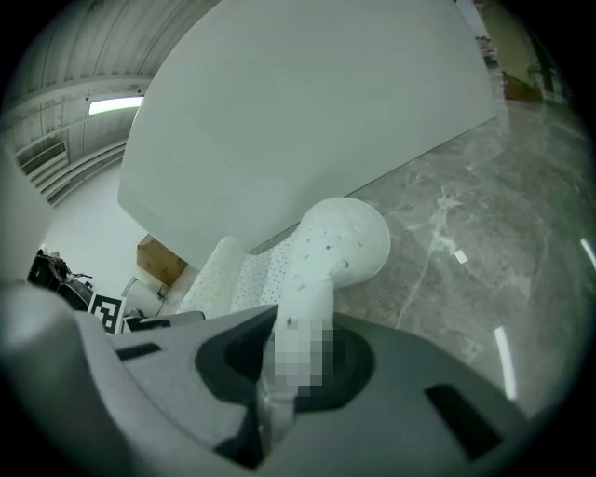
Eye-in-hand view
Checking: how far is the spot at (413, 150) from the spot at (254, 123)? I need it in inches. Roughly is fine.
roughly 14 inches
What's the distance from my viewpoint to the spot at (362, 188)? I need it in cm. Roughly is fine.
roughly 31 centimetres
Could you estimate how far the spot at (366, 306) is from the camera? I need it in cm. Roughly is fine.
roughly 15 centimetres
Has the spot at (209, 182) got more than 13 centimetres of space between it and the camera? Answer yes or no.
yes
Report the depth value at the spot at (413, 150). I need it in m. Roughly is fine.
roughly 0.24 metres
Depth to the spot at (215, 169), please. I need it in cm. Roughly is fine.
roughly 29 centimetres
